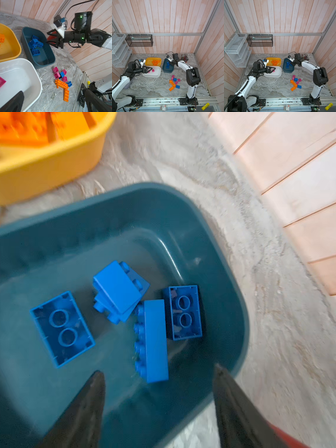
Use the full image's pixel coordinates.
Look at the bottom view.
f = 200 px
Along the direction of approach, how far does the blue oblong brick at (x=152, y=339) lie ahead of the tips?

Around 6.5 centimeters forward.

